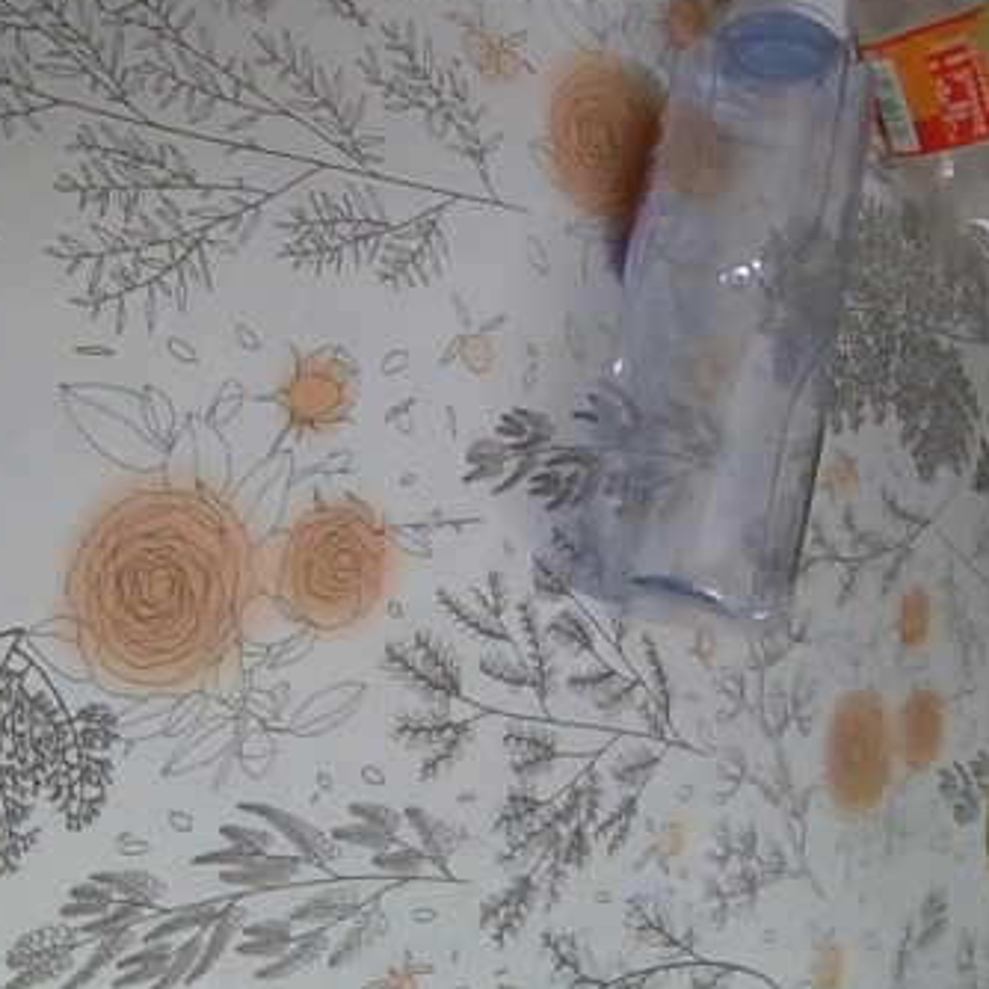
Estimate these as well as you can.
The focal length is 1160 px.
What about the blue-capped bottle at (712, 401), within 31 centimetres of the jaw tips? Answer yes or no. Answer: yes
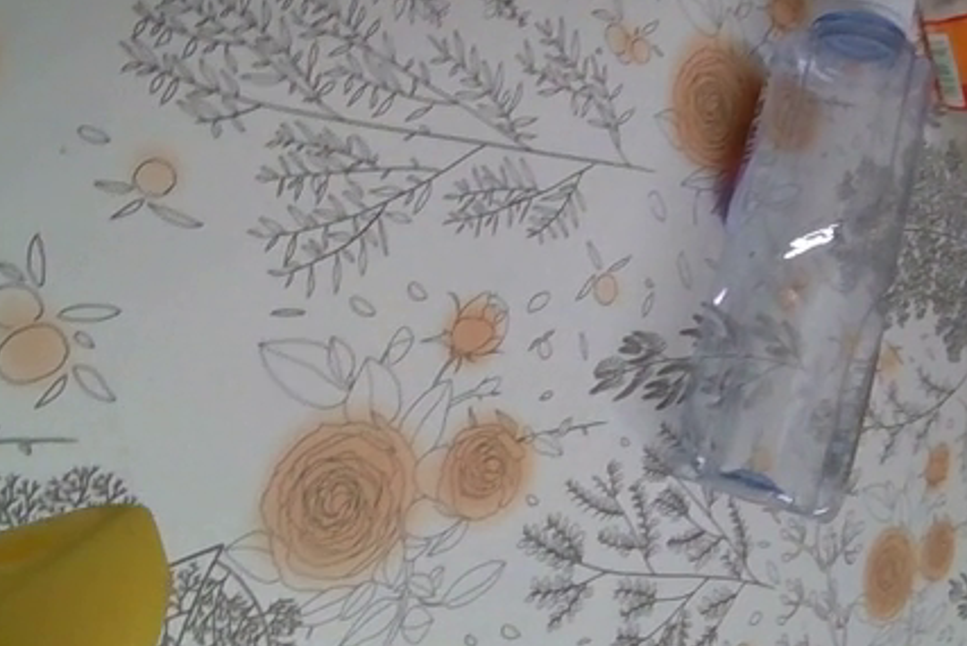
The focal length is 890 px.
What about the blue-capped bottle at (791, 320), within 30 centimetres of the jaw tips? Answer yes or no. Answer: yes
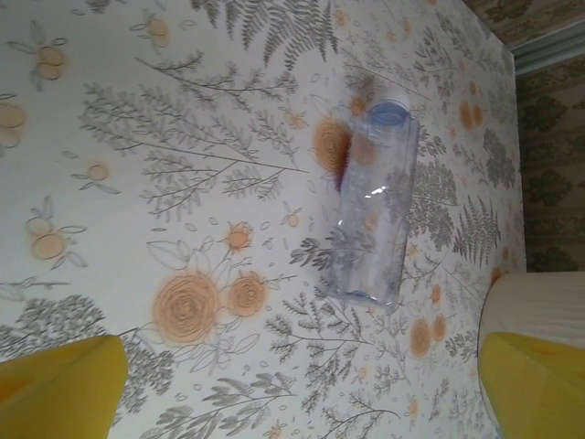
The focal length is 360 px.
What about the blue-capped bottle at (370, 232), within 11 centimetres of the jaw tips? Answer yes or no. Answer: no
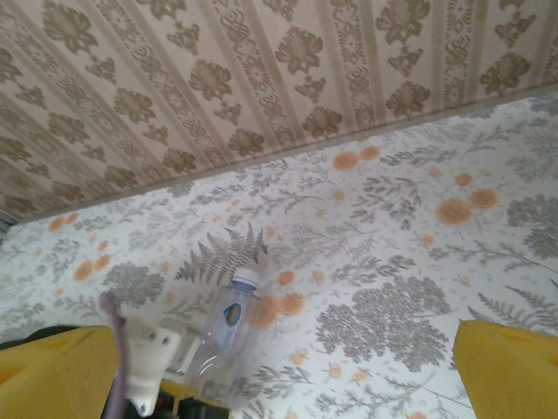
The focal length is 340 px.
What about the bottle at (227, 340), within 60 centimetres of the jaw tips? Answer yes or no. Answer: yes
